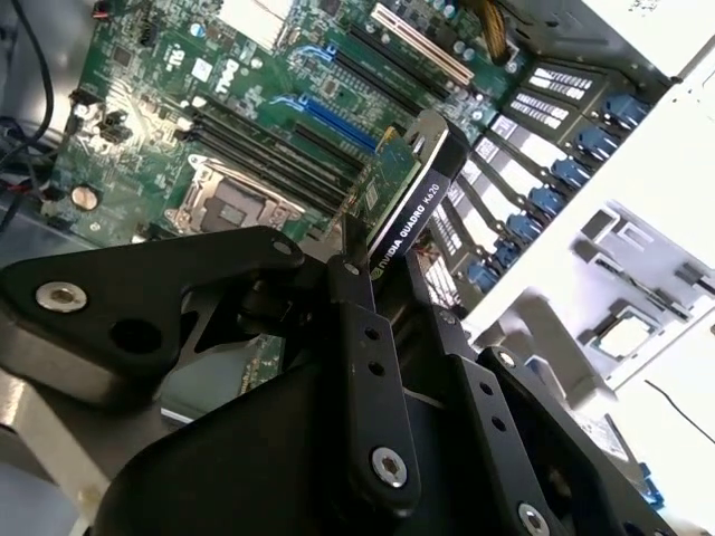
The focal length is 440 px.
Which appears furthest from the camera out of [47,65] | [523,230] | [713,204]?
[713,204]

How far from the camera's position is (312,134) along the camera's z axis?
1.161ft

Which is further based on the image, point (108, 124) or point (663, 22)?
point (108, 124)

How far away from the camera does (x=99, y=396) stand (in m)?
0.063

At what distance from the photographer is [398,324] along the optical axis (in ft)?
0.411

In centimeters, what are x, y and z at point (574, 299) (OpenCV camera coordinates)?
(22.8, 3.4, 46.0)

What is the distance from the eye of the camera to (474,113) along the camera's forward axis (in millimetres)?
348

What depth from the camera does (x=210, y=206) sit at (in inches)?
14.91

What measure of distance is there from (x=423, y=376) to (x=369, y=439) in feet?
0.137

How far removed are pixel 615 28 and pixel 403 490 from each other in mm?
221

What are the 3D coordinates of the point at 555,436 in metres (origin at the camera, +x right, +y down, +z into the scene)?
(0.042, 0.036, 0.093)

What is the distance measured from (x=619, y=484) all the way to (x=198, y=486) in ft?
0.253

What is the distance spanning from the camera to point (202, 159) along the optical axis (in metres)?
0.361

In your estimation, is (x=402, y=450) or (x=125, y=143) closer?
(x=402, y=450)

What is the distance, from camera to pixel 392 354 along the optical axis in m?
0.088

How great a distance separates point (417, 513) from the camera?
0.215 feet

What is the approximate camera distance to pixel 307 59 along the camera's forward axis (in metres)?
0.328

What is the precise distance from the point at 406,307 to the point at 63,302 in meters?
0.083

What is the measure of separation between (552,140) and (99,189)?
352 millimetres

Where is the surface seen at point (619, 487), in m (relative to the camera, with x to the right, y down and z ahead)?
(0.050, 0.042, 0.083)

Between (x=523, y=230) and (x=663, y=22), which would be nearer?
(x=663, y=22)

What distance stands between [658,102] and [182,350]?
235mm

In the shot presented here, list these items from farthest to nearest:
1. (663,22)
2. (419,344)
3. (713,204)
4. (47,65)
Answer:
(713,204) > (47,65) > (663,22) > (419,344)
